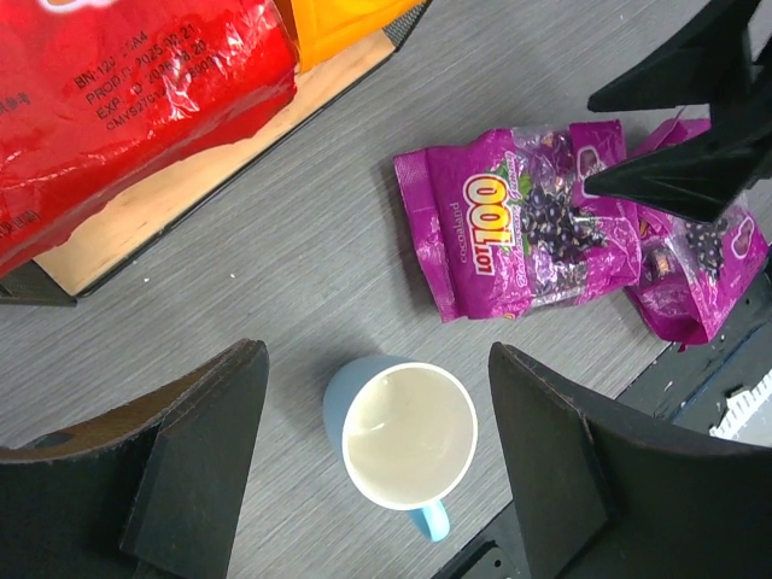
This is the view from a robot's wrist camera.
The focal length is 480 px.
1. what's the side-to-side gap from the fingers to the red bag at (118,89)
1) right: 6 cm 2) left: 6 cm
2) left: 6 cm
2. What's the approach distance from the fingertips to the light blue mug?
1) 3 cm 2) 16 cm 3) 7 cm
3) 7 cm
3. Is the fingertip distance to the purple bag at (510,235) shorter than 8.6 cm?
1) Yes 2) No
2) No
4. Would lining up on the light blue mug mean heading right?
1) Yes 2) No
1) Yes
